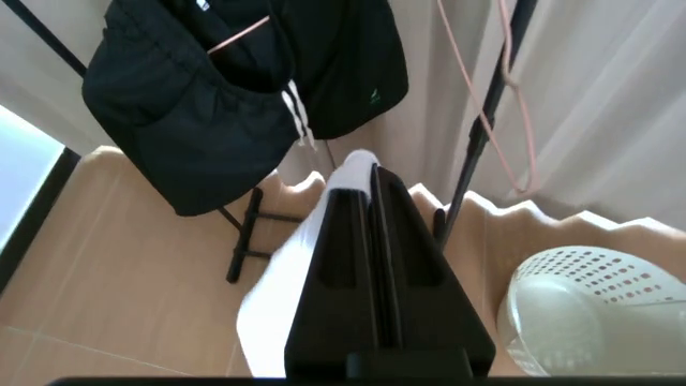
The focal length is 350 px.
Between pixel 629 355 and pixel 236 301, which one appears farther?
pixel 236 301

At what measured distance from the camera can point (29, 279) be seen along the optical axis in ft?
4.830

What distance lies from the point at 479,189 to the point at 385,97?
0.702m

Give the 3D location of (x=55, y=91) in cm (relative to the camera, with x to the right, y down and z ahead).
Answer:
(-104.6, -37.0, 131.1)

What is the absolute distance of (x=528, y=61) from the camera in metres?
0.738

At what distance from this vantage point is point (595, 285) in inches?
41.65

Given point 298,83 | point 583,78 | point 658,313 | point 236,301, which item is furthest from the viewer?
point 236,301

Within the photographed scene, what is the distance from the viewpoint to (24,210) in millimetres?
1543

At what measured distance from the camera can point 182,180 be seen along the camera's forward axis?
0.616 meters

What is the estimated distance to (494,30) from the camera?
2.129 feet

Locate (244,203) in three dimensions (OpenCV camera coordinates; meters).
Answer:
(-0.393, 0.052, 1.520)

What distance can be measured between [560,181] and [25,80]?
6.173 feet

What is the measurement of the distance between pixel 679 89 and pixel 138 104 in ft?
3.217

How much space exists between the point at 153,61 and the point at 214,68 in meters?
0.073

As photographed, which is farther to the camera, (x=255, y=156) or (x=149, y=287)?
(x=149, y=287)

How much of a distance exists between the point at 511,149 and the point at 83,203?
6.027 ft

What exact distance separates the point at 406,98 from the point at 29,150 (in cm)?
168.8

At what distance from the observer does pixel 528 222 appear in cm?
129.2

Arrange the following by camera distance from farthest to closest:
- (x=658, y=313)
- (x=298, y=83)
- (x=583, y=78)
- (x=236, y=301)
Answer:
(x=236, y=301), (x=658, y=313), (x=583, y=78), (x=298, y=83)

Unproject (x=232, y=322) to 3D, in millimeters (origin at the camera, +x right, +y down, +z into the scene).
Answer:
(-388, 491, 1311)

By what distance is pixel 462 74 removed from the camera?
0.769 meters

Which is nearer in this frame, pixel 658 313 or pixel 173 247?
pixel 658 313

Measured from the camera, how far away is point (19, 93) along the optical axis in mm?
1371
